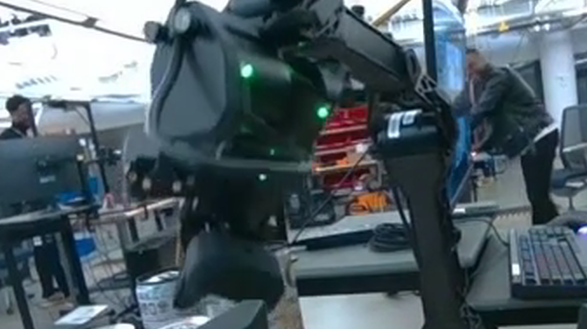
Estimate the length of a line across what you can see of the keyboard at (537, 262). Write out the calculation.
Actual size ≈ 14.0 cm
Endpoints: (511, 262), (586, 262)
Size in the image = 586 - 511 = 75 px
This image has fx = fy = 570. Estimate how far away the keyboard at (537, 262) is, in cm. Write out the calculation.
Distance from the camera = focal length * actual size / size in the image = 570 * 14.0 / 75 = 106.4 cm
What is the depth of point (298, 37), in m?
0.35
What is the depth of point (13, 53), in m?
4.55
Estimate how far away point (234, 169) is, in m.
0.37
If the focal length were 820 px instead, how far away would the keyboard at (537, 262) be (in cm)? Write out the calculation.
Distance from the camera = focal length * actual size / size in the image = 820 * 14.0 / 75 = 153.1 cm
